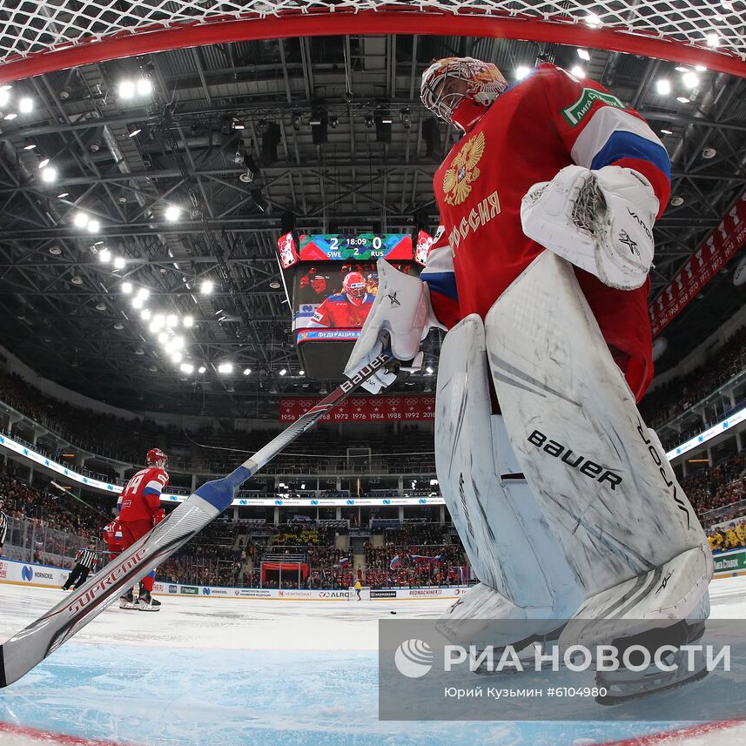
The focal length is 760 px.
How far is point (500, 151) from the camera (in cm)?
159.7
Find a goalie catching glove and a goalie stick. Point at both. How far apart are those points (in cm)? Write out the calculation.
Goalie catching glove: at (595, 222), depth ≈ 134.0 cm
Goalie stick: at (104, 580), depth ≈ 159.6 cm
Offset in the image plane ≈ 119.0 cm
Depth offset = 159.6 - 134.0 = 25.6 cm
Distance = √(offset in the image plane² + depth offset²) = √(119.0² + 25.6²) = 121.7 cm
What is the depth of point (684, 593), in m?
1.160
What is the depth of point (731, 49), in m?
1.768
